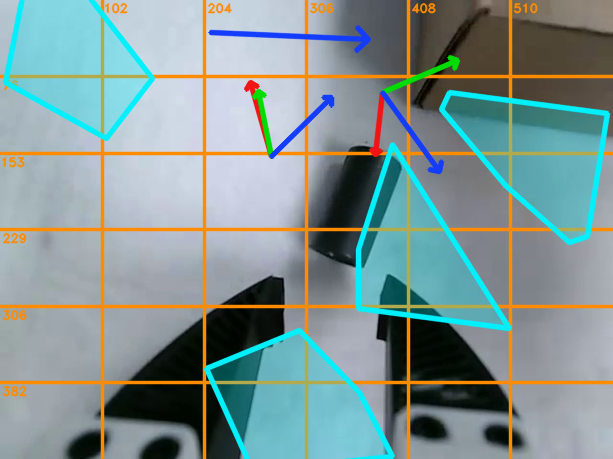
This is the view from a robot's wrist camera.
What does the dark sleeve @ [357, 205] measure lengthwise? ~4.1 centimeters
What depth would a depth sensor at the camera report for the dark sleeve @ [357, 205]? ~14.8 centimeters
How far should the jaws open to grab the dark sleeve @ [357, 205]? ~1.9 centimeters
